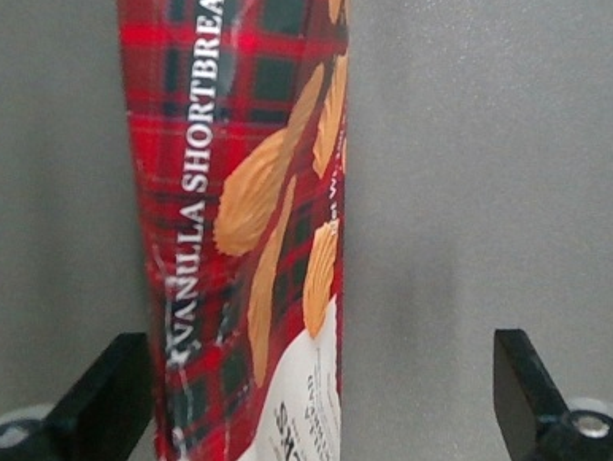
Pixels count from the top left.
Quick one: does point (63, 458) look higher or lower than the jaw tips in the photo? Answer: Lower.
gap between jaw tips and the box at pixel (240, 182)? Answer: 6.7 cm.
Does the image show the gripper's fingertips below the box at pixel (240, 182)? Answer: Yes.
